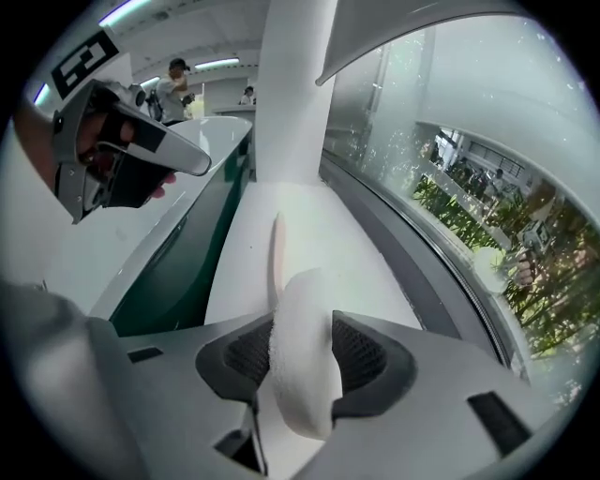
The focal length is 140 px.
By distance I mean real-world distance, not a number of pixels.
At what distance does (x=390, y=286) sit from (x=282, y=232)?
0.20 m

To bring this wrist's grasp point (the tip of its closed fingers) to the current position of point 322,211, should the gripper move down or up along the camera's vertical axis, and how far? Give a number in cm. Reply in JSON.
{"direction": "up", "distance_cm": 12.1}

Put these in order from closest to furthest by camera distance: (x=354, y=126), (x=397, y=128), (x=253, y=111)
(x=397, y=128)
(x=354, y=126)
(x=253, y=111)

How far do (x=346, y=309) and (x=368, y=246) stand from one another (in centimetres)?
14.5

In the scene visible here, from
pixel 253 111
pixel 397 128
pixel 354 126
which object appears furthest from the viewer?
pixel 253 111

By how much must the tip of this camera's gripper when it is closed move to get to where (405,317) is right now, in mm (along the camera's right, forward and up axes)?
(154, 52, -58)

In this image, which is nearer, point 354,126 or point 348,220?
point 348,220

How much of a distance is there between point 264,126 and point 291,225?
314mm

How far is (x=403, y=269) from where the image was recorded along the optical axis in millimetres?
193

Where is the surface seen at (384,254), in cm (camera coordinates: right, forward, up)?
(15.3, 23.7, -2.8)

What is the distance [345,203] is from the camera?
1.245 feet

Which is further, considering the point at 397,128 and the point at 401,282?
the point at 397,128

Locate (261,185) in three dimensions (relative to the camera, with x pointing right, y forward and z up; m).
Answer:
(-0.127, 0.423, 0.171)

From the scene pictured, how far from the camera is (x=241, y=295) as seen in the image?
161 millimetres

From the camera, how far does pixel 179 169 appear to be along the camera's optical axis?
4.12 inches

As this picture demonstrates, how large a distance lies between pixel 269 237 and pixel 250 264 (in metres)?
0.07

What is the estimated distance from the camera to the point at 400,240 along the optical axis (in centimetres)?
21.1

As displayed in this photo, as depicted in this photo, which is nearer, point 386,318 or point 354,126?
point 386,318

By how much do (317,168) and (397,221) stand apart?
1.030 ft

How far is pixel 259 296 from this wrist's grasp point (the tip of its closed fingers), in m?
0.07

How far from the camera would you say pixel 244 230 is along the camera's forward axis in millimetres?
252

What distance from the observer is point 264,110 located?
0.31 meters

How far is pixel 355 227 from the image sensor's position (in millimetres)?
307

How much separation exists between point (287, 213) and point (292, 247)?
0.11m

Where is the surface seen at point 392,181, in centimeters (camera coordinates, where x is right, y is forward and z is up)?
(38.9, 51.9, 24.6)

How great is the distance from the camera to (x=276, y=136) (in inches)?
14.25

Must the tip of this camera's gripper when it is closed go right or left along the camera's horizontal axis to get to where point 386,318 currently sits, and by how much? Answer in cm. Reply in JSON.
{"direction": "right", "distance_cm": 12.1}
